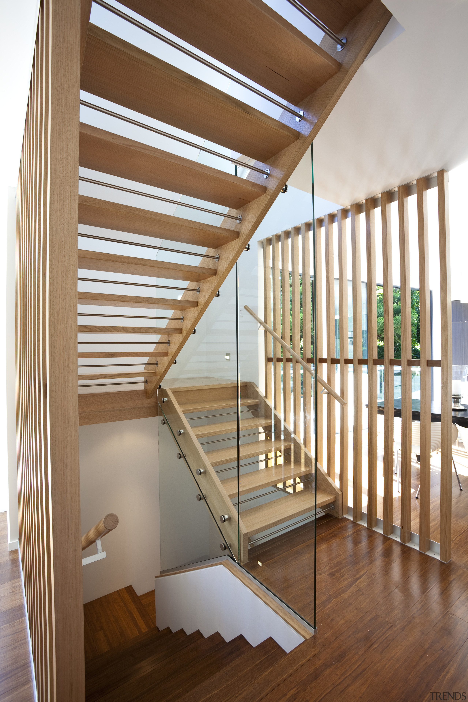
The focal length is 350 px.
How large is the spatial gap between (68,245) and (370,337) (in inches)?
106

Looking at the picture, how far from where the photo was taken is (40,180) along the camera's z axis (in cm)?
123

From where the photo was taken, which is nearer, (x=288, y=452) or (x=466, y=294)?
(x=288, y=452)

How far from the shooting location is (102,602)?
361cm

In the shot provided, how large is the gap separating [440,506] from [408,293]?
5.35 feet

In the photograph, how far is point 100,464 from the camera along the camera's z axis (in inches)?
144

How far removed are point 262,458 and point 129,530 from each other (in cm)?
244

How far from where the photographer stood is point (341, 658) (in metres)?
1.75

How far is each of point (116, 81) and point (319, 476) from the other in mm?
3264

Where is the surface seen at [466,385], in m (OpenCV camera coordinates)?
(2.52, 0.38, 3.80)

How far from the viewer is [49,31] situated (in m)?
1.02

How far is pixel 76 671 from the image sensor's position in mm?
1035

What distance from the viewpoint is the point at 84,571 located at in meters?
3.56

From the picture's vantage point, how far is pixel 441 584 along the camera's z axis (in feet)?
7.60

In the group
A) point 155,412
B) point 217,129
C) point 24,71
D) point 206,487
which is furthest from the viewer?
point 155,412

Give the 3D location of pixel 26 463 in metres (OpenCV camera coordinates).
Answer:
(-1.04, 0.56, 1.76)

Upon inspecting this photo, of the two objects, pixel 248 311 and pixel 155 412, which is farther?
pixel 155 412

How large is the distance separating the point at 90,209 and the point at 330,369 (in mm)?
2542

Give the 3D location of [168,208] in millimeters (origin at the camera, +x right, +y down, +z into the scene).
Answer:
(-777, -1693, 4164)

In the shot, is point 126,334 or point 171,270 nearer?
point 171,270

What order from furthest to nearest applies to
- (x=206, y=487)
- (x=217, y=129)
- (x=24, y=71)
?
(x=206, y=487) → (x=24, y=71) → (x=217, y=129)

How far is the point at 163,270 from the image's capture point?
224 cm

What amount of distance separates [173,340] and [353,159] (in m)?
1.87
